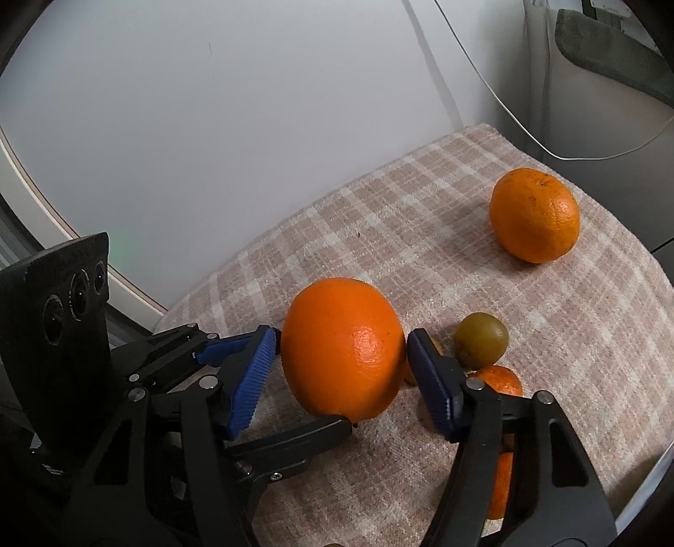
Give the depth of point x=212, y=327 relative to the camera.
0.197 meters
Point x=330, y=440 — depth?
0.089 meters
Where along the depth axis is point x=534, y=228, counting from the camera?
0.127 meters
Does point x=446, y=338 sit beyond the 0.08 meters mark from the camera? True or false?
True
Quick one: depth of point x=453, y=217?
0.198 meters
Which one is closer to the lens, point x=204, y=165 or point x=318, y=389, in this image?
Point x=318, y=389
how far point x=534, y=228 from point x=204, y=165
0.253 meters
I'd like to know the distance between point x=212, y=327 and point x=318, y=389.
0.138 meters
